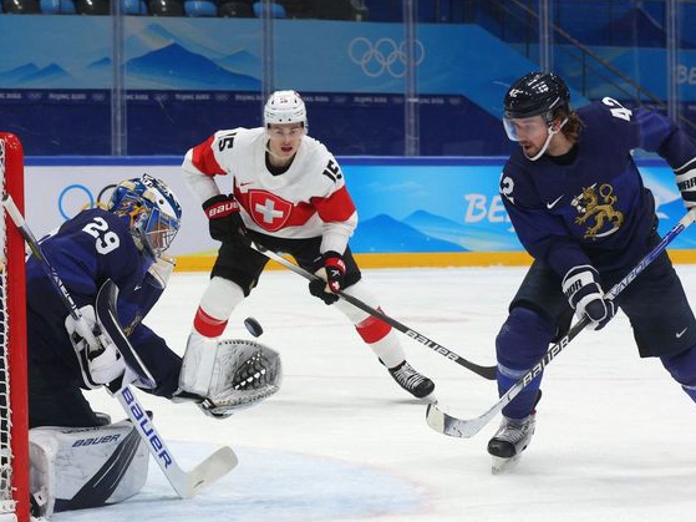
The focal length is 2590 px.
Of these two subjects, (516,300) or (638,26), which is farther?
(638,26)

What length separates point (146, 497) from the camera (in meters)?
5.58

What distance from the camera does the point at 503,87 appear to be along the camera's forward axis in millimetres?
18208

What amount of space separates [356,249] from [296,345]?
6723 mm

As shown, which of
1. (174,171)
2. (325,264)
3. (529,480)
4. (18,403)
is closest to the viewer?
(18,403)

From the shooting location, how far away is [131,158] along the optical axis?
16769 mm

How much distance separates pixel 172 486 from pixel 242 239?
303 centimetres

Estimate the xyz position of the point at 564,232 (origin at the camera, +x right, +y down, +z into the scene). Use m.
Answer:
(0.52, -0.07, 6.27)

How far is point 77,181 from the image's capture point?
16.5 m

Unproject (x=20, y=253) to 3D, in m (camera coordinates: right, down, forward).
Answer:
(-0.62, -0.01, 4.91)

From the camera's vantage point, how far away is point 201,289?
14.9 meters

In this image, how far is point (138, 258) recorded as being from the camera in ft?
17.8

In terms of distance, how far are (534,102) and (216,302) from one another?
8.67 feet

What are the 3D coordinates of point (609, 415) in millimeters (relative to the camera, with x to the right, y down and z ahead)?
(776, 458, 7707)

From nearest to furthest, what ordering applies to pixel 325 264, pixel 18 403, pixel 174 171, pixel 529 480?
pixel 18 403, pixel 529 480, pixel 325 264, pixel 174 171

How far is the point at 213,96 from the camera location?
17.4 meters

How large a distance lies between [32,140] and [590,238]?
10700mm

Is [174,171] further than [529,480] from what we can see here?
Yes

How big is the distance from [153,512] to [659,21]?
45.4 feet

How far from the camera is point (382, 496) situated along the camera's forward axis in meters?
5.59

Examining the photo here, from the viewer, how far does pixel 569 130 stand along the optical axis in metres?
6.08

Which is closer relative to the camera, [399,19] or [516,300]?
[516,300]

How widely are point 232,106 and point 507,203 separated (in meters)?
11.1
